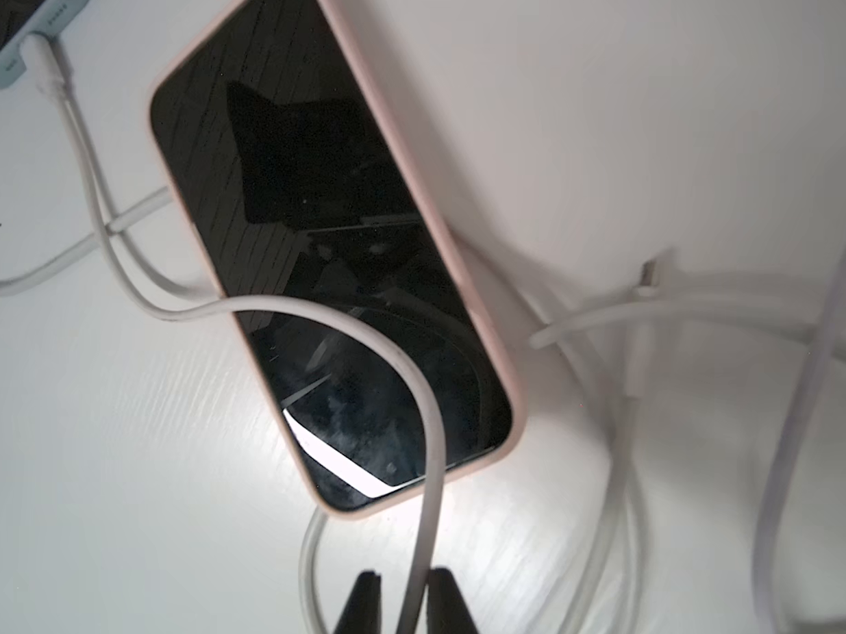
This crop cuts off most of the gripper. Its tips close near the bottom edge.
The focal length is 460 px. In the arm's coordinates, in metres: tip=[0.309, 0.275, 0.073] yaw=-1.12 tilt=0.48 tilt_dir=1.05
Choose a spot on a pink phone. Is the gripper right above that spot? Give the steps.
Pink phone: at (303, 198)
Spot straight below the gripper: (465, 488)
Offset right in the picture ≈ -0.051 m
Offset up in the picture ≈ 0.088 m
Picture right, in the arm's axes = (cos(yaw), sin(yaw)) = (cos(-1.12), sin(-1.12)) = (0.436, -0.900)
Picture up, in the arm's axes = (-sin(yaw), cos(yaw)) = (0.900, 0.436)
Move = offset right × picture right + offset up × picture up = -0.051 × (0.436, -0.900) + 0.088 × (0.900, 0.436) = (0.057, 0.084) m
Goal = tip + move = (0.309, 0.275) + (0.057, 0.084) = (0.366, 0.359) m
Length of the move = √(0.057² + 0.084²) = 0.102 m
Lined up (within 0.02 m)? 0.102 ≥ 0.02, so no
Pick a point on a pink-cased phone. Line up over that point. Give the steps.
Pink-cased phone: at (440, 235)
Spot straight below the gripper: (465, 488)
Offset right in the picture ≈ -0.006 m
Offset up in the picture ≈ 0.076 m
Picture right, in the arm's axes = (cos(yaw), sin(yaw)) = (cos(-1.12), sin(-1.12)) = (0.436, -0.900)
Picture up, in the arm's axes = (-sin(yaw), cos(yaw)) = (0.900, 0.436)
Move = offset right × picture right + offset up × picture up = -0.006 × (0.436, -0.900) + 0.076 × (0.900, 0.436) = (0.066, 0.039) m
Goal = tip + move = (0.309, 0.275) + (0.066, 0.039) = (0.375, 0.314) m
Length of the move = √(0.066² + 0.039²) = 0.077 m
Lined up to begin with (within 0.02 m)? 0.077 ≥ 0.02, so no
